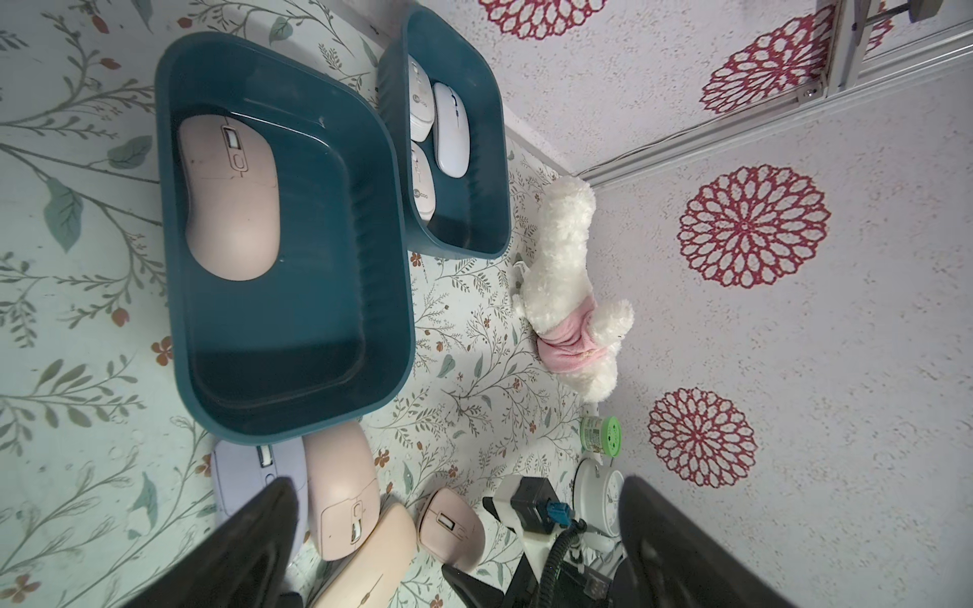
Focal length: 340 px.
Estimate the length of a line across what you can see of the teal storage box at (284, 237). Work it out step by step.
Physical size ≈ 24.7 cm
Edges: (269, 50), (300, 434)
Apparent size = √((300 - 269)² + (434 - 50)²) = 385 px
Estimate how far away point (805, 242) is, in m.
0.556
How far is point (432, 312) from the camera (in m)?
0.396
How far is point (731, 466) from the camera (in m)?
0.598
